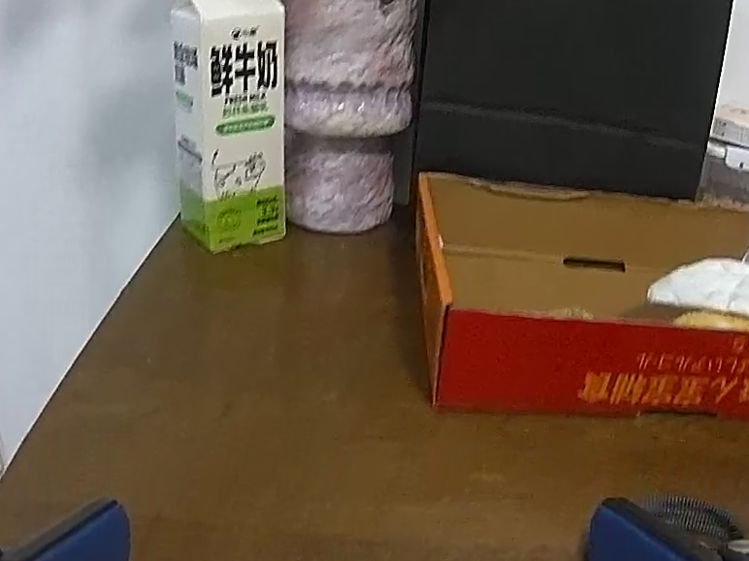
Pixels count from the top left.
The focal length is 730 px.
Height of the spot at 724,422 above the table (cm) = 0.0
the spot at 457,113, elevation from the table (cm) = 11.9
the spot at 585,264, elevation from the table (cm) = 0.0
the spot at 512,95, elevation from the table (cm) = 13.9
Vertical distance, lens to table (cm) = 26.2
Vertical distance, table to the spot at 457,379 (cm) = 2.6
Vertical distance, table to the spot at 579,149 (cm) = 10.1
